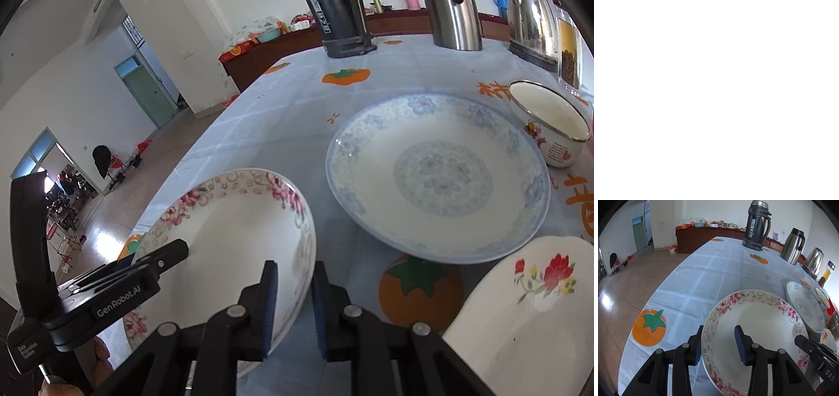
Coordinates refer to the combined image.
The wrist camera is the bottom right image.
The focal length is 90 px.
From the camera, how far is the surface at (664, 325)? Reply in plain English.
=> Close to 0.140 metres.
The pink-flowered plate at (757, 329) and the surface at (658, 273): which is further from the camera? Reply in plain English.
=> The farther one is the surface at (658, 273).
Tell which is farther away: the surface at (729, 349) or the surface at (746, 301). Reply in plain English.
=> The surface at (746, 301), by depth.
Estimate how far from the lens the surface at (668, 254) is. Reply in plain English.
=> Roughly 2.270 metres from the viewpoint.
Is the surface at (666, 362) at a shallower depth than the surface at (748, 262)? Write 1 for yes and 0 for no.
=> 1
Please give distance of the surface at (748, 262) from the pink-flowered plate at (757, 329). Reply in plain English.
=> Approximately 0.260 metres.
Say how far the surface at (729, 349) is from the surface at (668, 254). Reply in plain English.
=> Looks like 3.121 metres.
